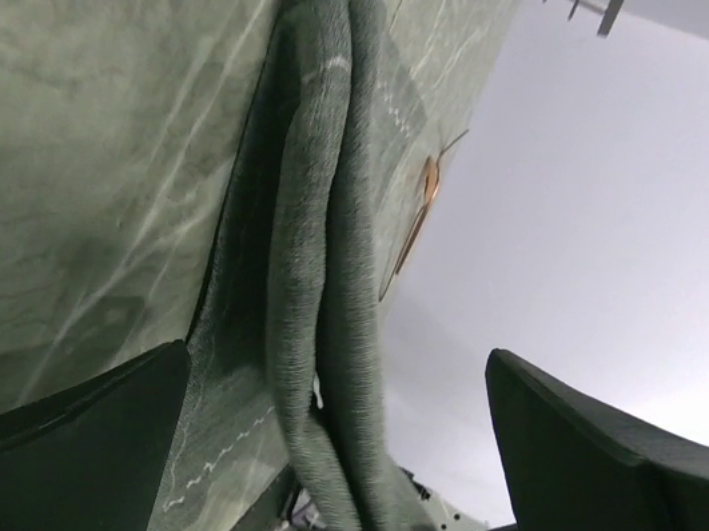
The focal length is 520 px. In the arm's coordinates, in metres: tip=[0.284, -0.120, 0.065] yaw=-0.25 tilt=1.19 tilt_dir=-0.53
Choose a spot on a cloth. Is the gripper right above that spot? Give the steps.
Cloth: pixel (322, 280)
Going straight down, the gripper lands at: (161, 283)
Gap right in the picture ≈ 0.021 m
Gap up in the picture ≈ -0.002 m
Picture right, in the arm's axes = (cos(yaw), sin(yaw)) = (cos(-0.25), sin(-0.25)) = (0.969, -0.247)
Picture up, in the arm's axes = (-sin(yaw), cos(yaw)) = (0.247, 0.969)
Move = gap right * picture right + gap up * picture up = 0.021 * (0.969, -0.247) + (-0.002) * (0.247, 0.969) = (0.020, -0.007) m
Goal = tip + move = (0.284, -0.120) + (0.020, -0.007) = (0.304, -0.127) m
Distance to move = sqrt(0.020^2 + (-0.007)^2) = 0.021 m
Lined up (within 0.02 m)? 0.021 >= 0.02, so no
